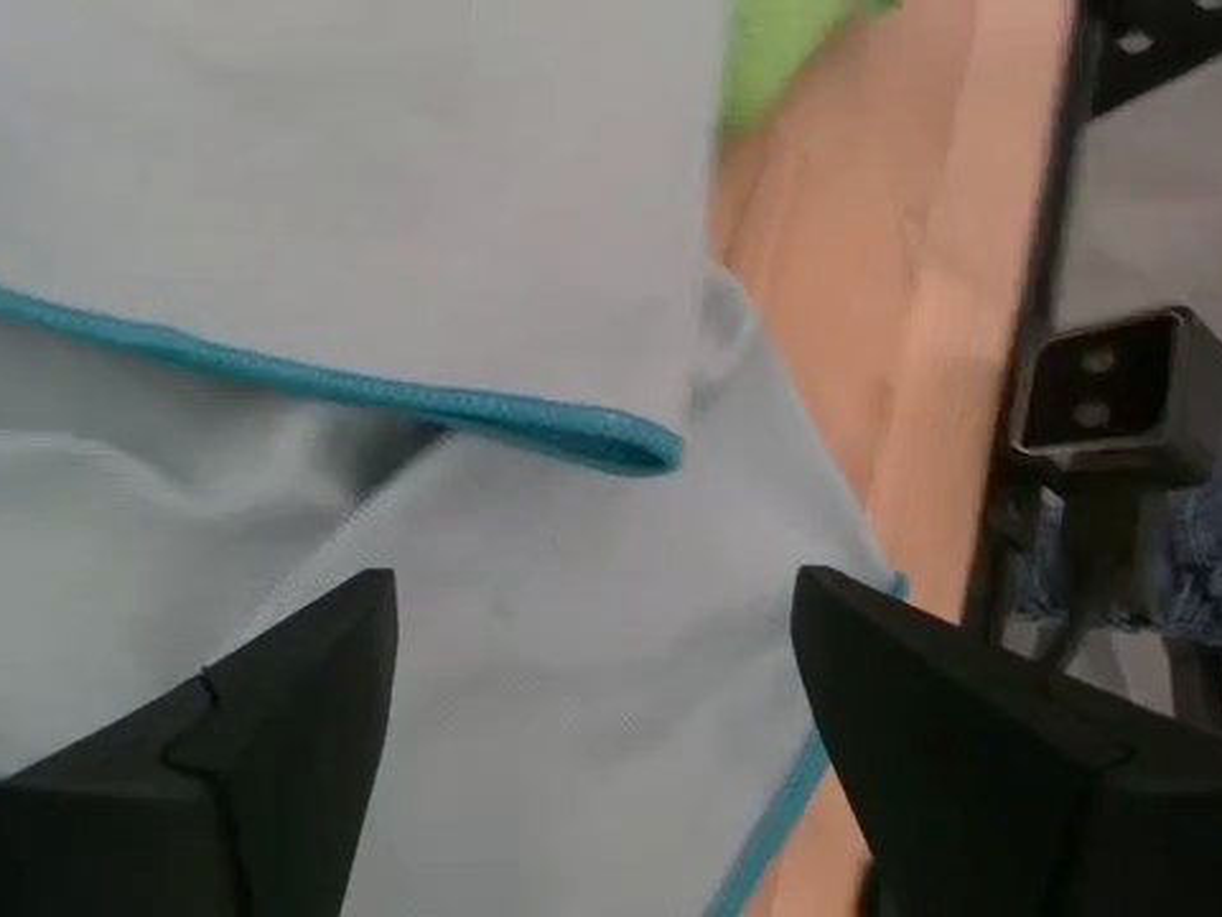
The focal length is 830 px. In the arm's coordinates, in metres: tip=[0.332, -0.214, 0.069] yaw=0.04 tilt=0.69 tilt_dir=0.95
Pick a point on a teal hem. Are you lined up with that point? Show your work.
Teal hem: pixel (602, 436)
Going straight down, the gripper lands at: (442, 613)
Gap right in the picture ≈ 0.029 m
Gap up in the picture ≈ 0.036 m
Picture right, in the arm's axes = (cos(yaw), sin(yaw)) = (cos(0.04), sin(0.04)) = (0.999, 0.040)
Picture up, in the arm's axes = (-sin(yaw), cos(yaw)) = (-0.040, 0.999)
Move = gap right × picture right + gap up × picture up = 0.029 × (0.999, 0.040) + 0.036 × (-0.040, 0.999) = (0.028, 0.037) m
Goal = tip + move = (0.332, -0.214) + (0.028, 0.037) = (0.360, -0.177) m
Distance to move = √(0.028² + 0.037²) = 0.046 m
Lined up (within 0.02 m)? 0.046 ≥ 0.02, so no
